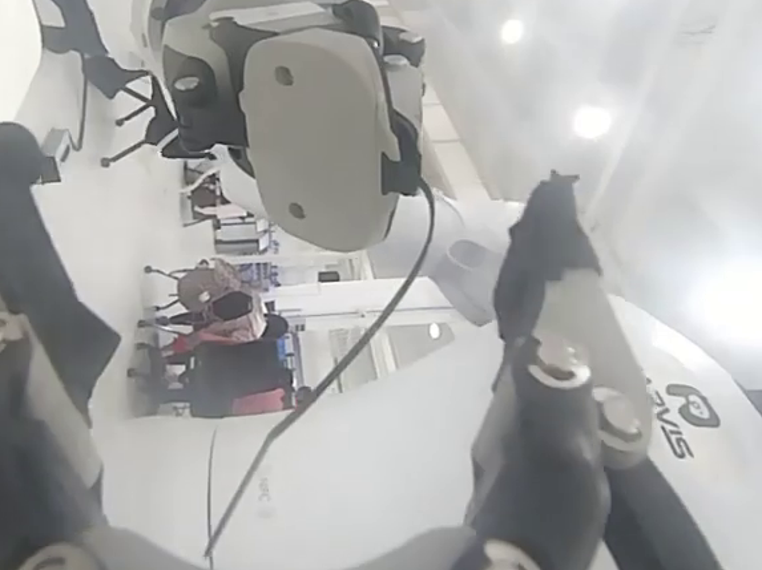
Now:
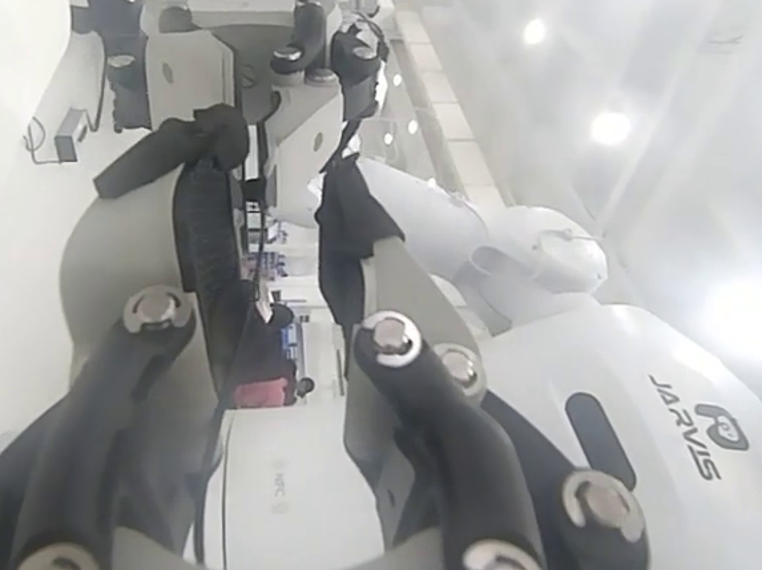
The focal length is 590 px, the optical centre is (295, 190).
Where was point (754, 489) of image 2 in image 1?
[727, 465]
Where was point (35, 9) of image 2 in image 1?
[1, 33]
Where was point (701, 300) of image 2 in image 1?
[689, 287]
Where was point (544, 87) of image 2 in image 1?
[525, 84]
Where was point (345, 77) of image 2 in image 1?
moved
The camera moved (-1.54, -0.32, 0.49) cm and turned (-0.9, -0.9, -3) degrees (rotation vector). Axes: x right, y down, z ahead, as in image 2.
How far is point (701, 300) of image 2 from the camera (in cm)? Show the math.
Match in image 1: (689, 287)
Lens distortion: small
Without the rotation = (689, 287) rotated by (0.9, 0.9, 3) degrees = (696, 299)
Disparity in x = 696 - 701 = -5 px, too small to triangulate
Depth: about 451.9 cm
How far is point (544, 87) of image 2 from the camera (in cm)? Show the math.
Match in image 1: (525, 84)
Lens distortion: small
Without the rotation = (525, 84) rotated by (0.9, 0.9, 3) degrees = (542, 86)
Disparity in x = 542 - 544 = -2 px, too small to triangulate
Depth: about 581.3 cm
